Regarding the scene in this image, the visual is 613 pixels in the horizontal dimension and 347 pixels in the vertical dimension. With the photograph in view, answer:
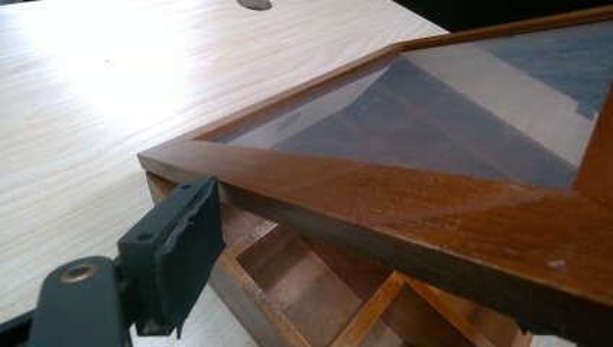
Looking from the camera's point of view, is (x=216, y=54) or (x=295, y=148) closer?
(x=295, y=148)

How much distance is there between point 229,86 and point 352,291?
0.735 ft

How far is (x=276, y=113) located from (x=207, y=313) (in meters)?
0.13

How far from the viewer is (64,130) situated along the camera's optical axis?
238mm

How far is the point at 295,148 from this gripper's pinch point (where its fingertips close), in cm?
5.3

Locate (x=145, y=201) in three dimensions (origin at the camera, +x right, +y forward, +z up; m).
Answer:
(-0.111, 0.215, -0.019)

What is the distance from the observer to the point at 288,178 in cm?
9.3

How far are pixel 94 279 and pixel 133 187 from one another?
0.582 ft

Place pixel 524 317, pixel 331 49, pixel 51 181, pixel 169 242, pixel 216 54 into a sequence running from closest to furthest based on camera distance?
pixel 524 317
pixel 169 242
pixel 51 181
pixel 216 54
pixel 331 49

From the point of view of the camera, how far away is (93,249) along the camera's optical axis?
0.19m

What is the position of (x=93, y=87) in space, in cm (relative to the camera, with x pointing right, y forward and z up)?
(-18.7, 27.3, 7.6)

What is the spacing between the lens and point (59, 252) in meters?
0.18

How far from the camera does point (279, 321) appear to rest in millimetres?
125

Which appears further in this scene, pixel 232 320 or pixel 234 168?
pixel 232 320

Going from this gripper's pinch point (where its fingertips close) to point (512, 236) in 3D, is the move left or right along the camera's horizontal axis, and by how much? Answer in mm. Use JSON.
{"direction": "right", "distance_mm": 25}

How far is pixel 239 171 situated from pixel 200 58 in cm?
26.7

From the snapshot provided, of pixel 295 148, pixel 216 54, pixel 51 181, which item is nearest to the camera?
pixel 295 148

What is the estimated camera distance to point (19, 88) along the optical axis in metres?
0.26

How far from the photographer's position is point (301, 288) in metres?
0.19

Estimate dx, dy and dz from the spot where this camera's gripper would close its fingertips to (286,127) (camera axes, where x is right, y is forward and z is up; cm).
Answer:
(-2.1, 7.5, 3.5)

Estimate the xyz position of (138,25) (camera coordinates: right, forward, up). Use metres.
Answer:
(-0.188, 0.347, 0.166)

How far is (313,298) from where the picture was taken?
189 mm

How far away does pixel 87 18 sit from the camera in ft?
1.10

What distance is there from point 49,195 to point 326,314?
19.3 cm

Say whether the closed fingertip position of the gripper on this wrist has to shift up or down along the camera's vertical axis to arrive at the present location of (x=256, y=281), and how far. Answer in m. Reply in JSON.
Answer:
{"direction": "down", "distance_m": 0.058}

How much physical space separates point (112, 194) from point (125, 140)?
5.1 cm

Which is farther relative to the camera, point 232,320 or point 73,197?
point 73,197
